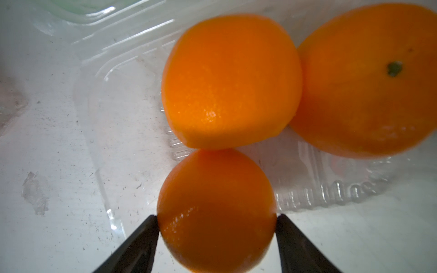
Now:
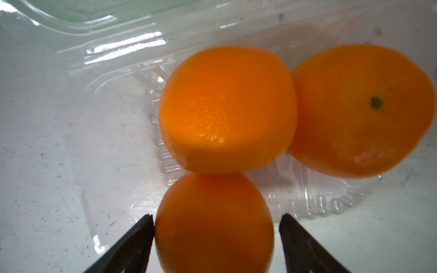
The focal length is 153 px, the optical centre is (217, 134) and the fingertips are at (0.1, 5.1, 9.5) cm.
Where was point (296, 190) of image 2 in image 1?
[310, 176]
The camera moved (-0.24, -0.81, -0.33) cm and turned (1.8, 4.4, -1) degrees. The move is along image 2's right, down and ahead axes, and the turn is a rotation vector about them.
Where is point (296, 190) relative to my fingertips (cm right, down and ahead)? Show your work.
In image 1: (310, 176)
Lens distortion: small
Without the rotation = (310, 176) rotated by (-1.8, -4.4, 1) degrees = (295, 181)
Parallax in y = 181 - 190 = -9 px, too small to triangulate
Depth by eye: about 13.6 cm
Right of the camera: about 7.1 cm
Down from the camera: about 4.6 cm
Offset = (right, down, depth) - fingertips = (7.1, 4.6, 13.6) - (0.1, 5.1, 9.5) = (7.0, -0.5, 4.1) cm
Would closing now pinch that exact spot? no
